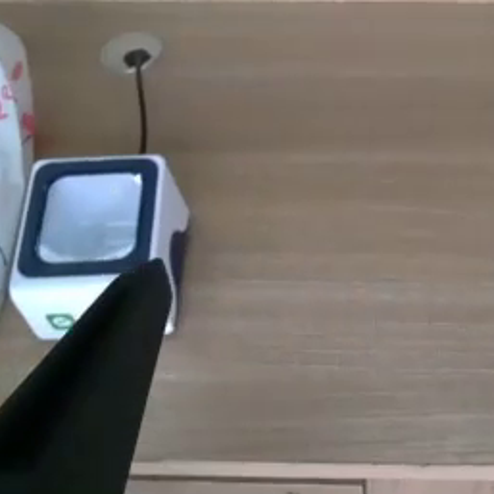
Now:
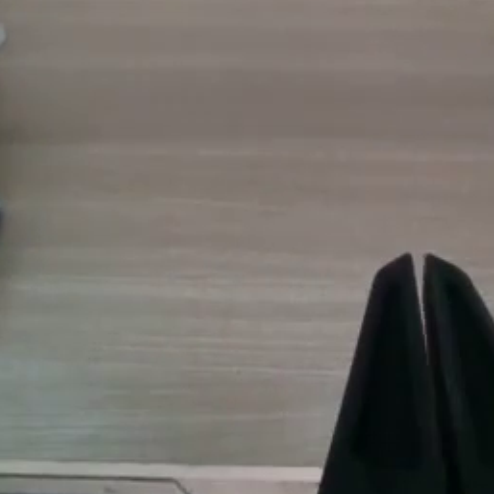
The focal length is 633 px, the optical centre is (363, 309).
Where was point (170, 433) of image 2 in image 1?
[393, 434]
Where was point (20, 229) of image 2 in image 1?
[210, 236]
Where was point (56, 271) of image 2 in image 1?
[252, 277]
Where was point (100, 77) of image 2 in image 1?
[260, 87]
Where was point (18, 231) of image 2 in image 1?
[208, 238]
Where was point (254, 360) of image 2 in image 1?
[463, 361]
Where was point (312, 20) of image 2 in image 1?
[457, 28]
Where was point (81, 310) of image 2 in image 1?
[284, 314]
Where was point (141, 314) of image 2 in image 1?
[343, 317]
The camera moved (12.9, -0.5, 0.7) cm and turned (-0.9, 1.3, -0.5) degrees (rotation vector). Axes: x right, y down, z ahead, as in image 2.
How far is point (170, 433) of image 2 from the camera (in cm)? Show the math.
Match in image 1: (393, 434)
Lens distortion: small
Corrected for the turn = (393, 434) rotated by (0.9, -1.3, 0.5) degrees = (378, 424)
Disparity in x = 378 − 170 = 208 px
Pixels from centre = 378 − 363 = 15 px
Depth = (focal length × move right − pixels from centre × move ahead) / disparity = (633 × 12.9 − 15 × 0.7) / 208 = (8165.7 − 10.5) / 208 = 8155.2 / 208 = 39.2 cm
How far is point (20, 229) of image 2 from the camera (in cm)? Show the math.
Match in image 1: (210, 236)
Lens distortion: small
Corrected for the turn = (210, 236) rotated by (0.9, -1.3, 0.5) degrees = (195, 224)
Disparity in x = 195 − 20 = 175 px
Pixels from centre = 195 − 363 = -168 px
Depth = (focal length × move right − pixels from centre × move ahead) / disparity = (633 × 12.9 − (-168) × 0.7) / 175 = (8165.7 − (-117.6)) / 175 = 8283.3 / 175 = 47.3 cm
